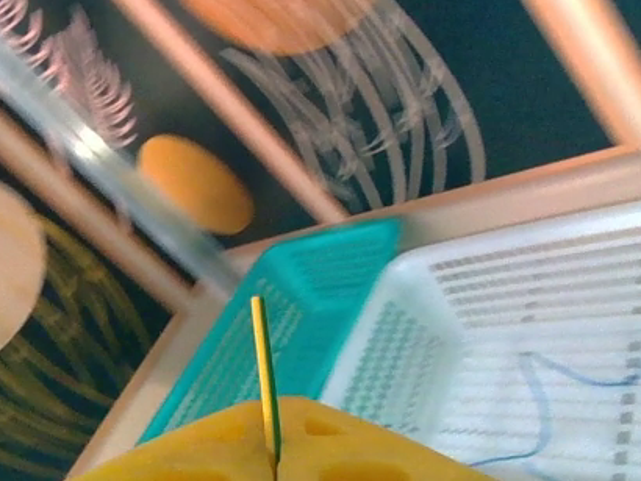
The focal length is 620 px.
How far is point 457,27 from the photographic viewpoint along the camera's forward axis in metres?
0.493

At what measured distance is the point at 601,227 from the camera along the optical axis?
491mm

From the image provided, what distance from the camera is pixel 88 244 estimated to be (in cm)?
81.6

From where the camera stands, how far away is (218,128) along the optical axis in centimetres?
71.0

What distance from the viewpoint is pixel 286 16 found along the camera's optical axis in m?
0.548

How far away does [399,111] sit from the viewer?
58.3cm

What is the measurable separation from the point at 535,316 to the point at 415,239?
0.515 feet

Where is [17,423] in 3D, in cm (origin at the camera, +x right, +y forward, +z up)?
(-36.5, 72.2, -22.2)

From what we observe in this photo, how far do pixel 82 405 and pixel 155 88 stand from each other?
0.415 metres

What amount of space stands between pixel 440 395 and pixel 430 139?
242 millimetres

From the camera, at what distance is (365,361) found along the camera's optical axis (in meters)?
0.573

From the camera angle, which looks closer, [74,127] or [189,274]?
[74,127]

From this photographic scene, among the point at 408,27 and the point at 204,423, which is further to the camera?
the point at 408,27

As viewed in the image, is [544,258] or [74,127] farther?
[74,127]

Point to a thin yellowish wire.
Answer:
[260, 364]

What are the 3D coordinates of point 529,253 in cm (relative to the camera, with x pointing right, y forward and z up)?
(17.4, 54.0, -1.1)

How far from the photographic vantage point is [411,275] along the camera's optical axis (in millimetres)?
614

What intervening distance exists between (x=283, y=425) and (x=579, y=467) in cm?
46.3
